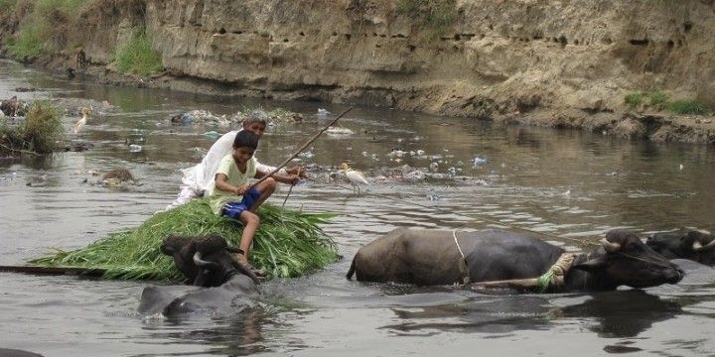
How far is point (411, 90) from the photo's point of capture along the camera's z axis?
3325cm

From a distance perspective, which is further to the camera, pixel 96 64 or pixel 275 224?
pixel 96 64

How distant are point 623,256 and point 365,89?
25029 mm

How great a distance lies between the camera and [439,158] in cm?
2150

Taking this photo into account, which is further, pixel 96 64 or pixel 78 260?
pixel 96 64

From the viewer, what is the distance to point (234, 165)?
10742mm

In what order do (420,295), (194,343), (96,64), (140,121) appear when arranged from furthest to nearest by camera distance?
(96,64), (140,121), (420,295), (194,343)

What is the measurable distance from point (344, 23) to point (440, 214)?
21084 millimetres

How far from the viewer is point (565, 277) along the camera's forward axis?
10000 millimetres

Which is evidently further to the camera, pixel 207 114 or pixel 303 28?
pixel 303 28

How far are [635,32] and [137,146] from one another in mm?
11453

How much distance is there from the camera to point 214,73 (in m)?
39.3

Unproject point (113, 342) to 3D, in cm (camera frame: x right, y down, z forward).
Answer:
(-165, 111, 821)

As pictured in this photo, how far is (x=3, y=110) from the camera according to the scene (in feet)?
85.7

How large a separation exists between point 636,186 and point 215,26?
78.1 ft

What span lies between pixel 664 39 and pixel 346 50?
11.3 meters

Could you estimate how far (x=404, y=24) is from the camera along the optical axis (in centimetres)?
3362

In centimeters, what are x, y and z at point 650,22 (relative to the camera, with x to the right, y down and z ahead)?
(641, -341, 2653)

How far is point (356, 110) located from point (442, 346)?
24453 millimetres

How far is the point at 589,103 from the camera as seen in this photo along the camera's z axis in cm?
2709

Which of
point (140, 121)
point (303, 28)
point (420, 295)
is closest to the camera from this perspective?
point (420, 295)

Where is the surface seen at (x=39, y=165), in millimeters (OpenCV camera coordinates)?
(-5116, -215, 19531)

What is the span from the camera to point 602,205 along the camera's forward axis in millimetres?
16016
